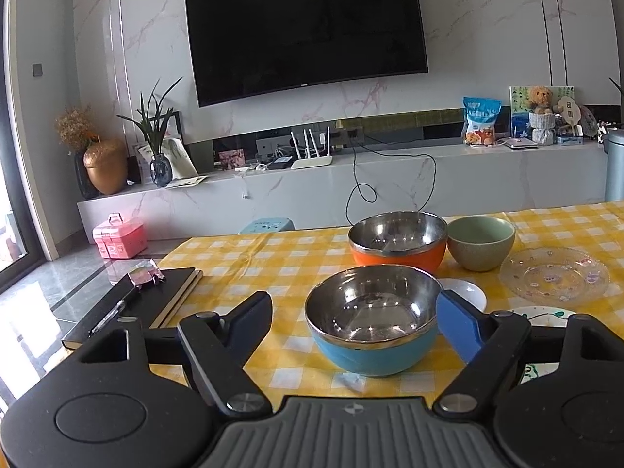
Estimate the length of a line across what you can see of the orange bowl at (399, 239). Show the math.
True size: about 12.9 cm
Edge pixels: (347, 233), (446, 245)
Size in pixels = sqrt((446 - 347)^2 + (245 - 233)^2) = 100 px
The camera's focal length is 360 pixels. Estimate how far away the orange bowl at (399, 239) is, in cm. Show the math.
Depth = focal length * true size / size in pixels = 360 * 12.9 / 100 = 46.4 cm
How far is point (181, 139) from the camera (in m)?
1.932
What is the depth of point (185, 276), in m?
0.499
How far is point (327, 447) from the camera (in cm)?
4.9
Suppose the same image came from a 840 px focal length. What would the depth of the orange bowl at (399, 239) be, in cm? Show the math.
Depth = focal length * true size / size in pixels = 840 * 12.9 / 100 = 108.4 cm
